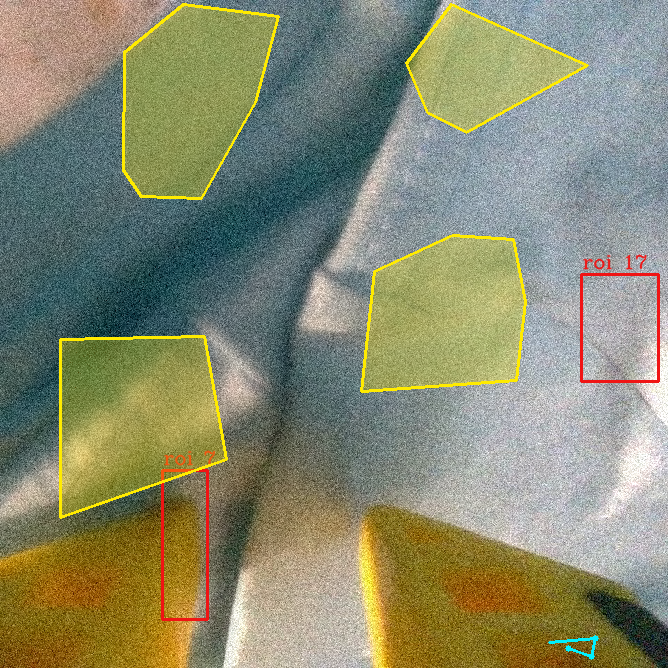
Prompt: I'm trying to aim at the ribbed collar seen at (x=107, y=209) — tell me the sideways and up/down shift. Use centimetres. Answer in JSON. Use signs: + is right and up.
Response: {"right_cm": -2.4, "up_cm": 5.4}

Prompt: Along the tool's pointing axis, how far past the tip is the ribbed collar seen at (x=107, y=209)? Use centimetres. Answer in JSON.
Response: {"value_cm": 0.6}

